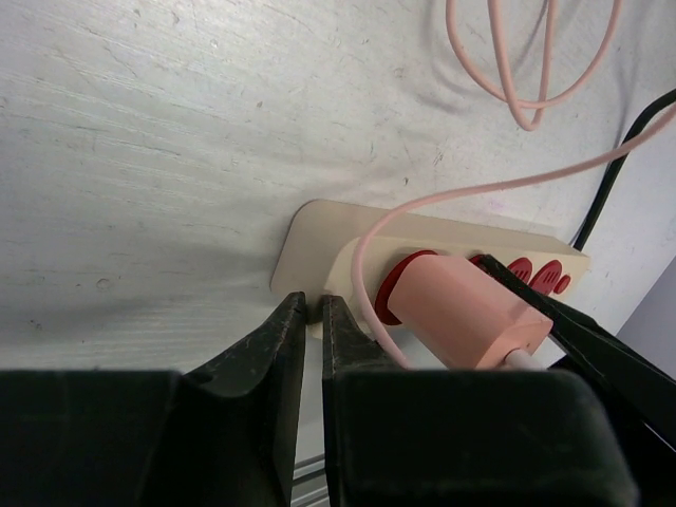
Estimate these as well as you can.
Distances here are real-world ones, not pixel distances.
From point [601, 180] to point [107, 151] it is 0.33m.
The 3D distance between point [247, 352] and point [675, 186] comes to 0.52m.
From the viewpoint of this photo, point [601, 180] is 0.31m away.
The actual distance between point [277, 354] and point [461, 278] is close to 0.08m.
